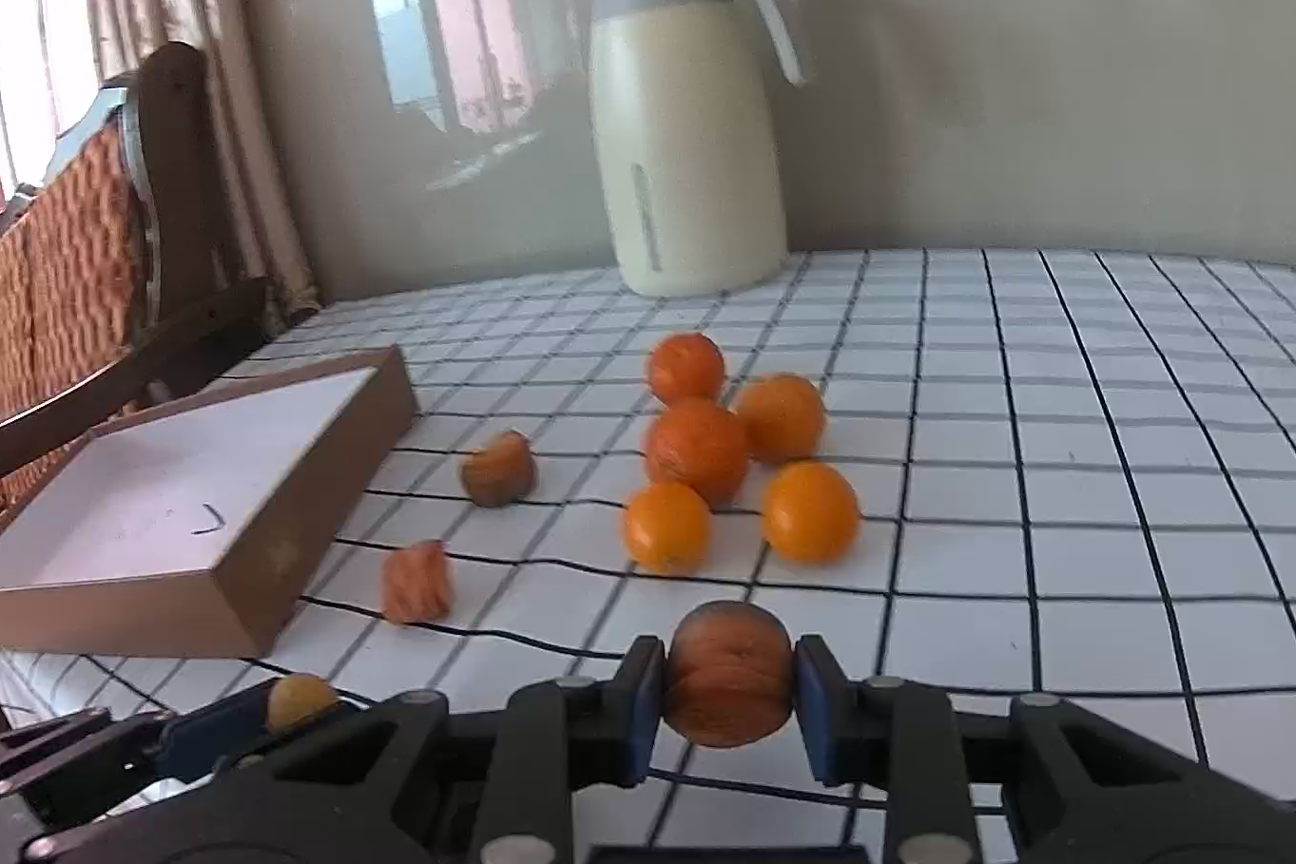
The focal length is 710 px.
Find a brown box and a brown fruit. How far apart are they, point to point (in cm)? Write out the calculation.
Brown box: at (178, 536), depth ≈ 32.3 cm
Brown fruit: at (733, 652), depth ≈ 12.5 cm
Difference in the image plane ≈ 32.8 cm
Depth difference = 32.3 - 12.5 = 19.8 cm
Total distance = sqrt(difference in the image plane^2 + depth difference^2) = sqrt(32.8^2 + 19.8^2) = 38.3 cm
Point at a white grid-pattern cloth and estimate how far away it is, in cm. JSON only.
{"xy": [1208, 502], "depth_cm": 23.5}
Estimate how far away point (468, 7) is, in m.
0.536
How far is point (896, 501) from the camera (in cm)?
26.9
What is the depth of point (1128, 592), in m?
0.207
